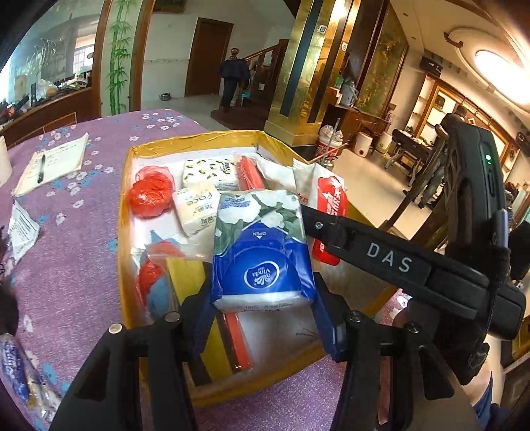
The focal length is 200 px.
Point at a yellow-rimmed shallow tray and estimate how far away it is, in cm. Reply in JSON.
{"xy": [282, 340], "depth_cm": 14.1}
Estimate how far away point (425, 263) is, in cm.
6.3
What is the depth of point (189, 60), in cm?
317.8
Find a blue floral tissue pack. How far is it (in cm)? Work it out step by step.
Location: (262, 262)
Opposite edges: (214, 252), (307, 248)
Apparent size = sqrt((307 - 214)**2 + (252 - 248)**2) = 93 px
Physical size ~ 4.9 cm
Distance from the camera = focal length * physical size / apparent size = 200 * 4.9 / 93 = 10.5 cm
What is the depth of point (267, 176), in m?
0.235
